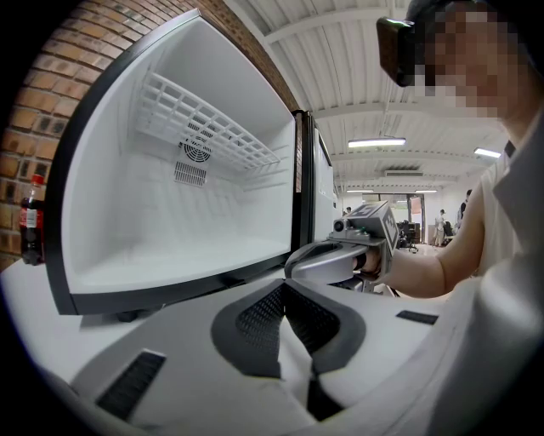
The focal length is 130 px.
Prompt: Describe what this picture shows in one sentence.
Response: A wide-angle view past a gripper's jaws shows an open, empty white mini fridge with a wire shelf, a dark bottle with a red cap beside it, and a person with a blurred face holding another gripper device.

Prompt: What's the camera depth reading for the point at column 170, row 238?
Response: By my estimate, the point at column 170, row 238 is 24.5 centimetres from the camera.

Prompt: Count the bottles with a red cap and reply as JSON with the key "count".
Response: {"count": 1}

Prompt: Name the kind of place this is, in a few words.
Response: An indoor office or workshop space

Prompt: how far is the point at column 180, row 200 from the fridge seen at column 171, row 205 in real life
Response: The actual distance between the fridge seen at column 171, row 205 and the point at column 180, row 200 is close to 2.7 centimetres.

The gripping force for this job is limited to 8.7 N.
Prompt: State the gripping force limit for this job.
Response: 8.7 N

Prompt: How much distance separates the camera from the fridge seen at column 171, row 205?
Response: By my estimate, the fridge seen at column 171, row 205 is 24.8 centimetres from the camera.

